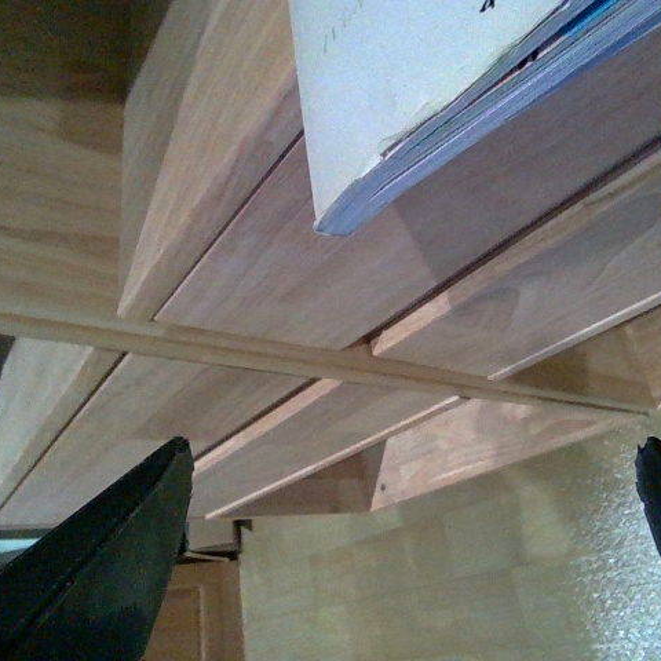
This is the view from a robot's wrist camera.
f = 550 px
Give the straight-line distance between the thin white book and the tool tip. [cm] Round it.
7 cm
